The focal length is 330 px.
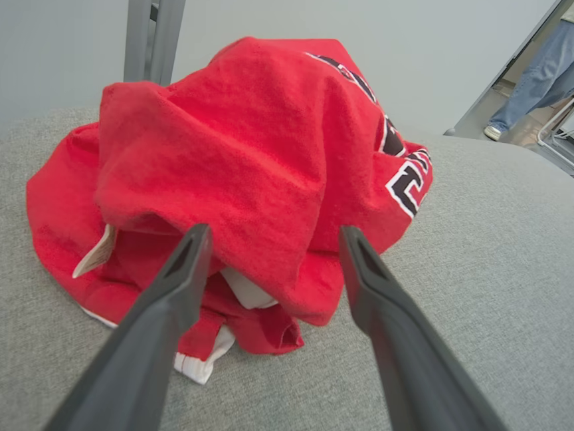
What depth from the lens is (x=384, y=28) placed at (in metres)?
0.681

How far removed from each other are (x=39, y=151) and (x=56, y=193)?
0.085 m

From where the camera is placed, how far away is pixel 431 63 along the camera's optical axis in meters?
0.821

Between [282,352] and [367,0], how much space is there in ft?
2.208

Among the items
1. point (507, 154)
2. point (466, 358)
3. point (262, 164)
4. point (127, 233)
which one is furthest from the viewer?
point (507, 154)

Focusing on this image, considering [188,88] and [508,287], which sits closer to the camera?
[188,88]

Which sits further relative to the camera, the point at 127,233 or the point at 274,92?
the point at 127,233

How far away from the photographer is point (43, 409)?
0.445 ft

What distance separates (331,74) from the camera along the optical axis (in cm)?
13.4

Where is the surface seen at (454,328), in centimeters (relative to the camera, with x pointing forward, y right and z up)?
(24.2, 12.0, -8.1)

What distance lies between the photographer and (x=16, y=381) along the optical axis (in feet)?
0.461

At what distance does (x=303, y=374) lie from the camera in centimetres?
17.8

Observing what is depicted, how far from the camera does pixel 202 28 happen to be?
51.9 centimetres

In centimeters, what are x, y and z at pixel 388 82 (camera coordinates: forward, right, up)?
(80.3, 24.8, 32.6)

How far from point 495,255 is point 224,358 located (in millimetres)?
294

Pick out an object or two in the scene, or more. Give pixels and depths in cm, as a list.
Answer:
- clothing (250, 169): 12.2 cm
- label (93, 254): 14.7 cm

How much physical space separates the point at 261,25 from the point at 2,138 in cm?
45.6

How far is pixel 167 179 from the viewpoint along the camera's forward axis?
0.422 ft
